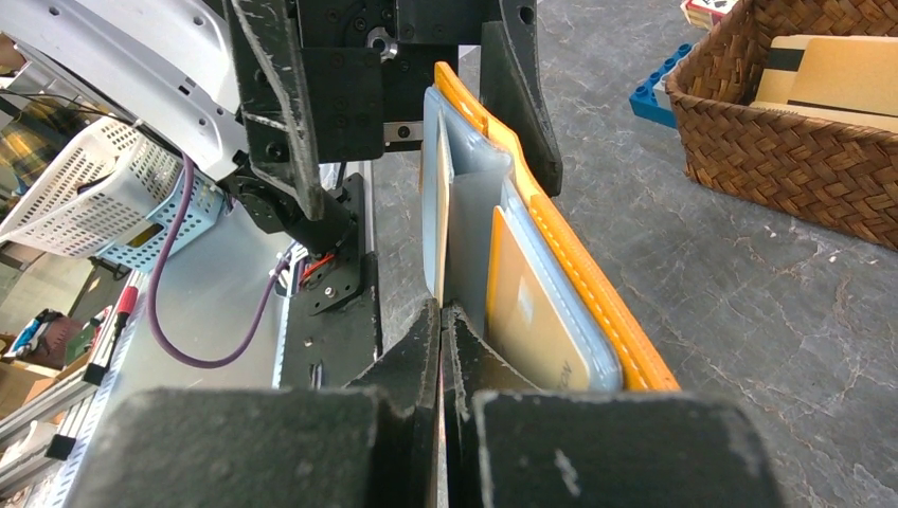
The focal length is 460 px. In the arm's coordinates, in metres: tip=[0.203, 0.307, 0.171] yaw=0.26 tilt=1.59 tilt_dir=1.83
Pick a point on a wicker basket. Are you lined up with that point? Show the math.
Wicker basket: at (812, 166)
Going straight down, the gripper lands at: (592, 445)
Gap right in the picture ≈ 0.149 m
Gap up in the picture ≈ 0.096 m
Picture right, in the arm's axes = (cos(yaw), sin(yaw)) = (cos(0.26), sin(0.26)) = (0.966, 0.257)
Picture up, in the arm's axes = (-sin(yaw), cos(yaw)) = (-0.257, 0.966)
Move = gap right × picture right + gap up × picture up = 0.149 × (0.966, 0.257) + 0.096 × (-0.257, 0.966) = (0.119, 0.131) m
New position = tip + move = (0.203, 0.307) + (0.119, 0.131) = (0.322, 0.438) m
Length of the move = √(0.119² + 0.131²) = 0.177 m
Lined up (within 0.02 m)? 0.177 ≥ 0.02, so no
